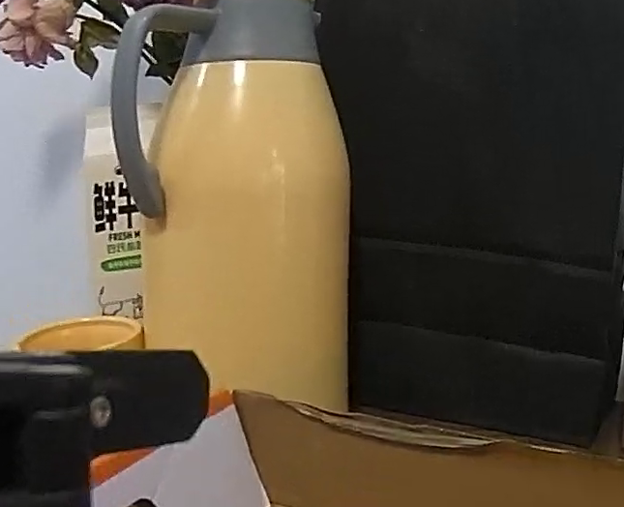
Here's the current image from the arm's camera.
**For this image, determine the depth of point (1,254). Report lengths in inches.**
Roughly 37.2 inches.

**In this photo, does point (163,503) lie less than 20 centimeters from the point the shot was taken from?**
No.

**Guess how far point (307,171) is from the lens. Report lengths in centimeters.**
Roughly 43.4 centimeters.

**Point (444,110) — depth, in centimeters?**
Roughly 49.9 centimeters.

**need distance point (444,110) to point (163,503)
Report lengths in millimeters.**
Roughly 324 millimeters.

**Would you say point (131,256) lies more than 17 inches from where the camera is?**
Yes.

